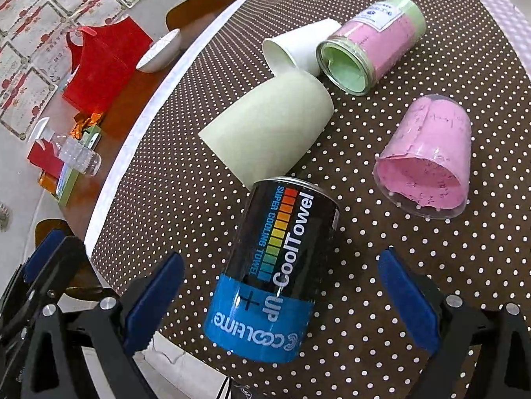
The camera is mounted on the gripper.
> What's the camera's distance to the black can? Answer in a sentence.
Measured from the camera, the black can is 11.9 cm away.
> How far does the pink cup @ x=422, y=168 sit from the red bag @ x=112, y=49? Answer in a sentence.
distance from the red bag @ x=112, y=49 to the pink cup @ x=422, y=168 is roughly 104.2 cm
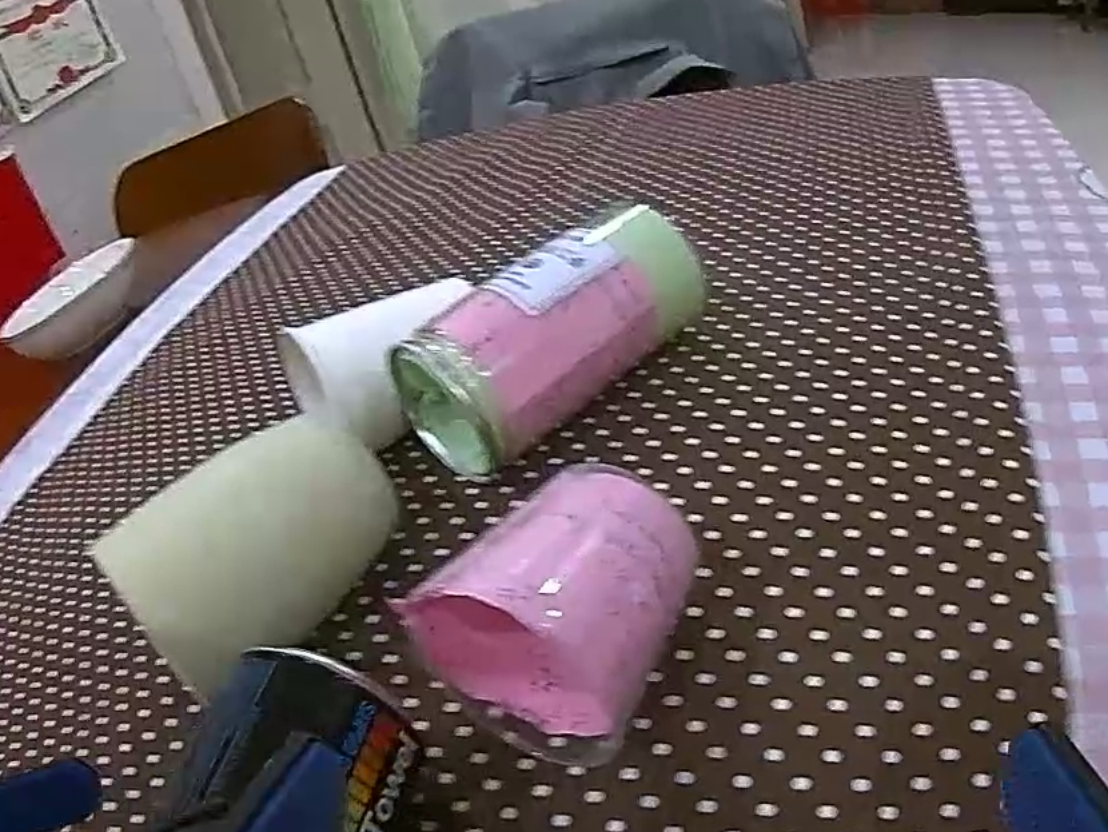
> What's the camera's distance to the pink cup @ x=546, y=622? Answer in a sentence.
Measured from the camera, the pink cup @ x=546, y=622 is 19.5 cm away.
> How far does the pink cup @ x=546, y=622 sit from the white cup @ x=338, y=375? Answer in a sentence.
distance from the white cup @ x=338, y=375 to the pink cup @ x=546, y=622 is roughly 18.5 cm
